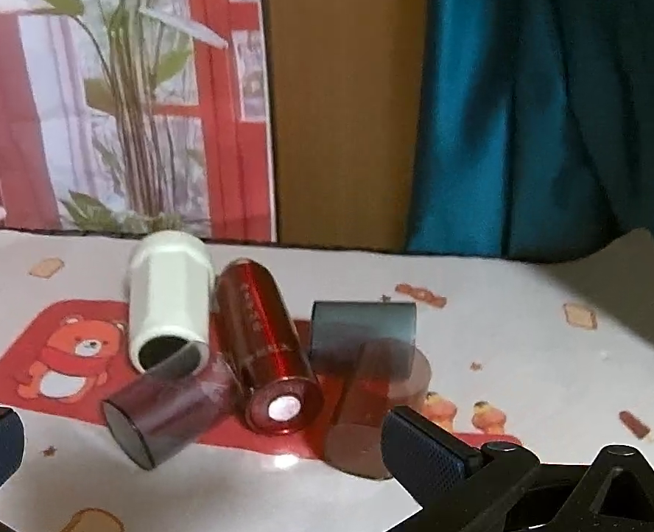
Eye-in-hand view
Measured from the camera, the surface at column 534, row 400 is 0.464 m away.
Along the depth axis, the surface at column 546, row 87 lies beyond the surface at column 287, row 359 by 0.085 m.
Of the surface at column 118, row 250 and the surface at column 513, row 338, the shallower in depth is the surface at column 513, row 338.
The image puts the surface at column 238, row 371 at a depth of 0.433 m.
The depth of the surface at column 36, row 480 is 0.361 m.
